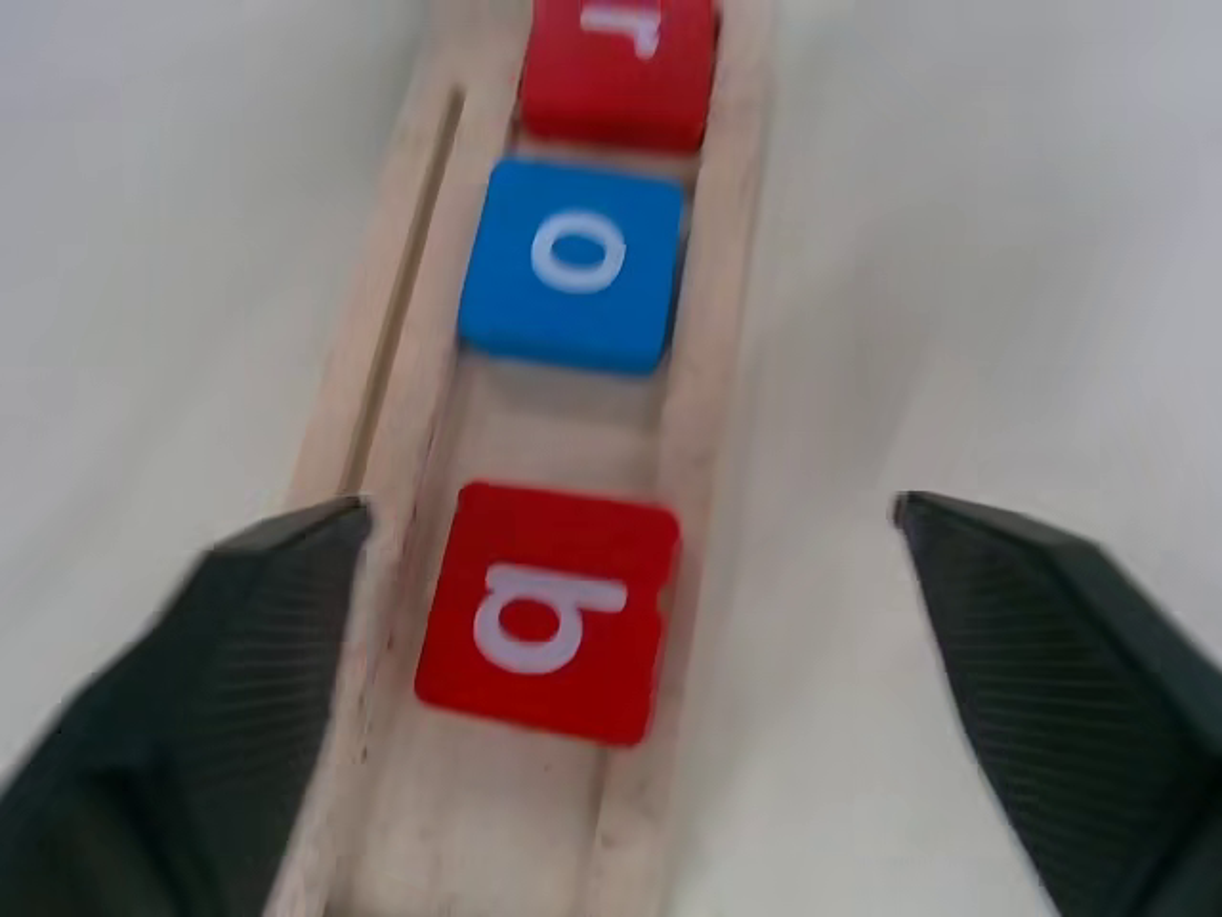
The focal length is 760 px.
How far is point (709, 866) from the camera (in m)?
0.120
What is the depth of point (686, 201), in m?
0.138
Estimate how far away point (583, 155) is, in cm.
13.9
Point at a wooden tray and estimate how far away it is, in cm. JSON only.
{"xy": [434, 812], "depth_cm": 11.2}
